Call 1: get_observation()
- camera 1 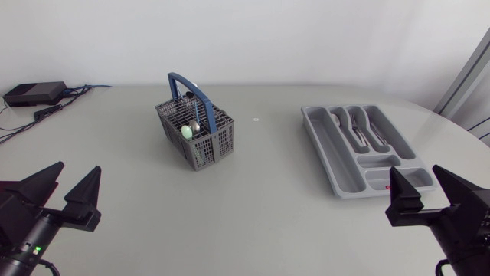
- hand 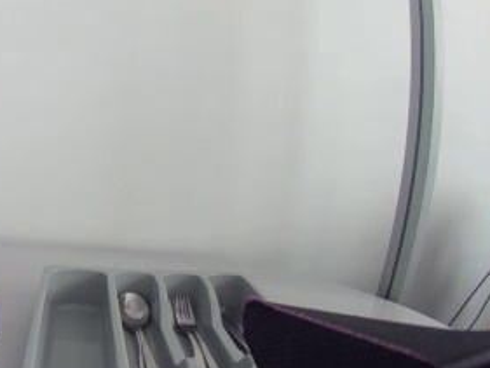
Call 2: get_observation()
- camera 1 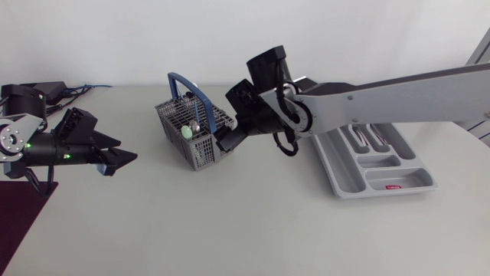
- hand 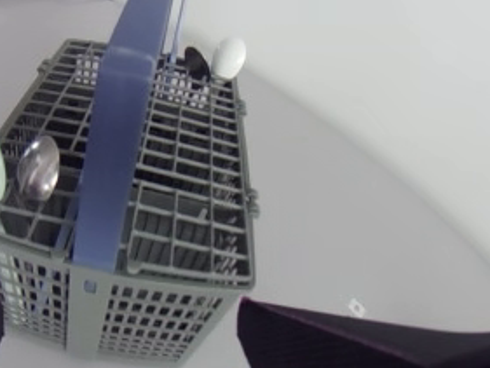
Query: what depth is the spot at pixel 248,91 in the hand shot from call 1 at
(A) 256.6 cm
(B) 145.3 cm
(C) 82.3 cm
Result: (C) 82.3 cm
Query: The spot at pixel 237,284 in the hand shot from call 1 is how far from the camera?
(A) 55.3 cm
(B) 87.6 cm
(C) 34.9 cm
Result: (A) 55.3 cm
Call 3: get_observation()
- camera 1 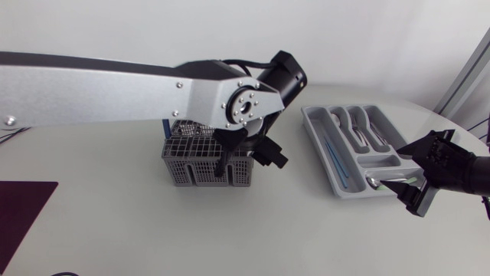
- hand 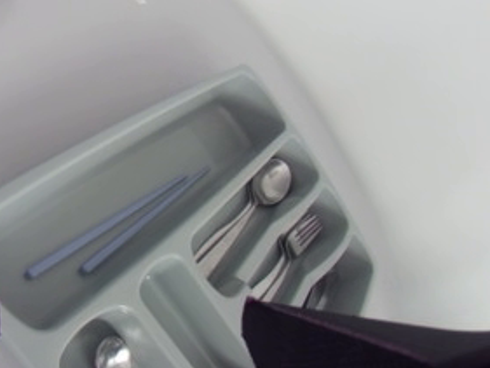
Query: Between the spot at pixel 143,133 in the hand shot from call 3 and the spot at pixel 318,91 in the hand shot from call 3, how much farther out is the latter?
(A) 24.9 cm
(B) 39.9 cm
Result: (B) 39.9 cm
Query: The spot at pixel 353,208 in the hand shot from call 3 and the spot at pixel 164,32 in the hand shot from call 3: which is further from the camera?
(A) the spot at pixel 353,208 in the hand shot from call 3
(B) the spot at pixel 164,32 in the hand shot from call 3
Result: (A) the spot at pixel 353,208 in the hand shot from call 3
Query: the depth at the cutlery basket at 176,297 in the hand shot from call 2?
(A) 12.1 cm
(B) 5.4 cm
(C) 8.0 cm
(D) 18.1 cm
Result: (D) 18.1 cm
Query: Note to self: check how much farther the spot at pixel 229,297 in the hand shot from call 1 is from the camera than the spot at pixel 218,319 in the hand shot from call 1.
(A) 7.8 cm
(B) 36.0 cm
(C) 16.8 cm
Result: (A) 7.8 cm
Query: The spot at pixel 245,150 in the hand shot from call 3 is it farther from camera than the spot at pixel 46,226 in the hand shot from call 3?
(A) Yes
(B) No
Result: (A) Yes
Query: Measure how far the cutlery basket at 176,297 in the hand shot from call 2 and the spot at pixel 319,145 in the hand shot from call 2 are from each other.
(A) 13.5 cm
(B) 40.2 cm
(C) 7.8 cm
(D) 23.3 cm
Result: (B) 40.2 cm
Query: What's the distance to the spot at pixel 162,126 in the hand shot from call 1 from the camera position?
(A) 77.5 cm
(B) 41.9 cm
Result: (A) 77.5 cm
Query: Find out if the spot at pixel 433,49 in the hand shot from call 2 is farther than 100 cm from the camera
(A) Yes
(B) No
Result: (B) No
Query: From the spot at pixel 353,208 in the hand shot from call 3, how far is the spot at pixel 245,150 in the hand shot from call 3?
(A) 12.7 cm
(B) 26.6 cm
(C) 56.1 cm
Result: (B) 26.6 cm
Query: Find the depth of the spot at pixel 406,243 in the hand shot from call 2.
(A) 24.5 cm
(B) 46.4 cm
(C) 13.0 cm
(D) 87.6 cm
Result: (B) 46.4 cm
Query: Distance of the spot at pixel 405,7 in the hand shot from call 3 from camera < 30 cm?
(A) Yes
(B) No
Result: (B) No
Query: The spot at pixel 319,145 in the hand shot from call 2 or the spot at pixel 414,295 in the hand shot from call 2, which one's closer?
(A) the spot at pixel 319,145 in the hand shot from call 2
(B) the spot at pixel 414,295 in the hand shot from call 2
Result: (B) the spot at pixel 414,295 in the hand shot from call 2
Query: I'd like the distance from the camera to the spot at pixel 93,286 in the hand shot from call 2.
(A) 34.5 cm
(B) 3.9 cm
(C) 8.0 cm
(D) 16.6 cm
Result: (D) 16.6 cm
